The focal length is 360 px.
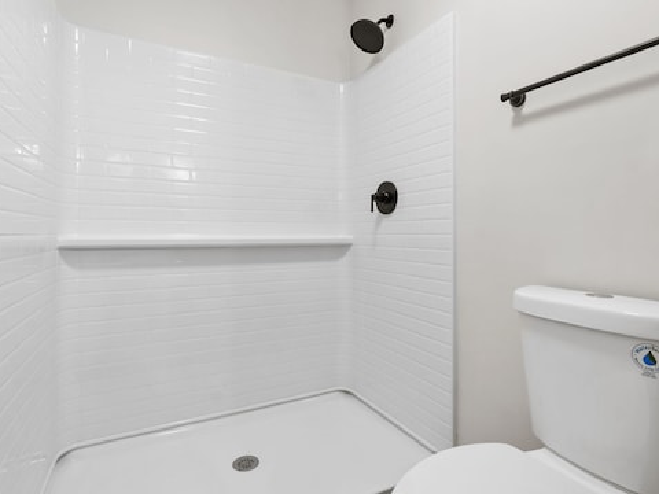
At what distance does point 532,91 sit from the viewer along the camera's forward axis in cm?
105

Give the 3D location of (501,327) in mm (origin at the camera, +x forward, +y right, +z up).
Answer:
(1141, 533, -250)

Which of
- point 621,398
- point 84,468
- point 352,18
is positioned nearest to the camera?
point 621,398

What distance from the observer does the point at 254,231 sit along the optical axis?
1689mm

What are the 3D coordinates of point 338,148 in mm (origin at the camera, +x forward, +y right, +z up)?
(1896, 42, 513)

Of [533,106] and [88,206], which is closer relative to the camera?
[533,106]

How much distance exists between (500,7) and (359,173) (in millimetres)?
862

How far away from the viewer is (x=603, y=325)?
28.9 inches

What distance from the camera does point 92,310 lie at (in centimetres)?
140

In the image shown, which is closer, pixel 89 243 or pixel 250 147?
pixel 89 243

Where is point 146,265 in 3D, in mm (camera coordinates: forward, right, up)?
(1479, -763, -77)

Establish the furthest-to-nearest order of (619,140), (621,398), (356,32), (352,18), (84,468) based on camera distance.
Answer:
1. (352,18)
2. (356,32)
3. (84,468)
4. (619,140)
5. (621,398)

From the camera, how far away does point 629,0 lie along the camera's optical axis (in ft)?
2.76

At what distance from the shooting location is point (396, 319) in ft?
5.15

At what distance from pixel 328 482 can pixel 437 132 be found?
1305mm

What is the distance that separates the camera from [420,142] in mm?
1433

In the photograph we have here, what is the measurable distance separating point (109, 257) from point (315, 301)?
3.06ft

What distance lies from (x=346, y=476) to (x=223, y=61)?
1759mm

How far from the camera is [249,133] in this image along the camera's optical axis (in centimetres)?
167

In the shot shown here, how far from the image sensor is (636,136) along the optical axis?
0.83 meters

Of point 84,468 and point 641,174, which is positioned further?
point 84,468

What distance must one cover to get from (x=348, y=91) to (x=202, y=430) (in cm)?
176

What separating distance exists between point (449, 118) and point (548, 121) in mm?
354
